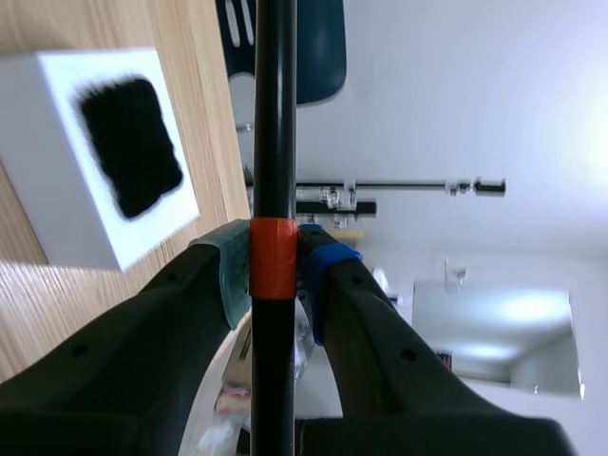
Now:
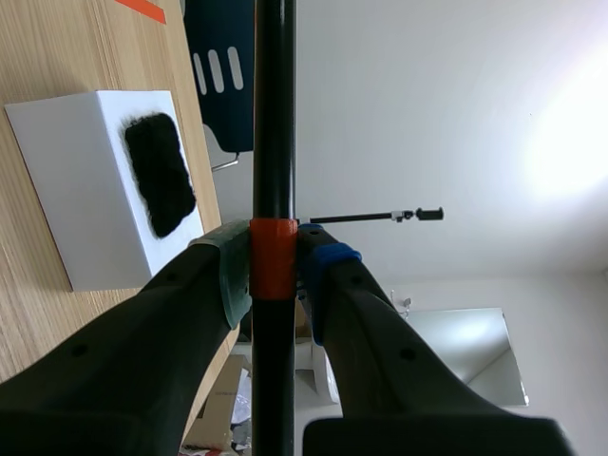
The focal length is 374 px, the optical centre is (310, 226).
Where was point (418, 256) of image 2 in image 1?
[479, 226]
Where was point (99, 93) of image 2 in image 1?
[44, 58]
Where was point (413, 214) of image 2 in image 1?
[470, 186]
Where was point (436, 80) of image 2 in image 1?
[522, 27]
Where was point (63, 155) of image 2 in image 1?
[18, 127]
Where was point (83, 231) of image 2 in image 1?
[49, 208]
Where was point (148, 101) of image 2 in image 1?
[120, 63]
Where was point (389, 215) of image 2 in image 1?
[443, 186]
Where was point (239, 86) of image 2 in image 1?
hidden
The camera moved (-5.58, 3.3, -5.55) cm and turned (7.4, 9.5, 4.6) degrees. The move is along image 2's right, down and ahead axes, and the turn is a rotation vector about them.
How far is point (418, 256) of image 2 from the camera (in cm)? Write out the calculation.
Match in image 1: (479, 226)
Lens distortion: small
With the camera's turn undone = (479, 226) rotated by (-7.4, -9.5, -4.6) degrees = (411, 263)
Parallax in x = 411 - 418 = -7 px, too small to triangulate
Depth ≈ 239.2 cm
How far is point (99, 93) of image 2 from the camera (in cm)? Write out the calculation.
Match in image 1: (44, 58)
Lens distortion: small
With the camera's turn undone = (44, 58) rotated by (-7.4, -9.5, -4.6) degrees = (-59, 119)
Parallax in x = -59 - 99 = -158 px
Pixels from centre = -59 - 310 = -369 px
Depth = (focal length · move right - pixels from centre · move ahead) / parallax = (374 · (-5.58) - (-369) · (-5.55)) / (-158) = (-2086.92 - 2047.95) / (-158) = -4134.87 / (-158) = 26.2 cm
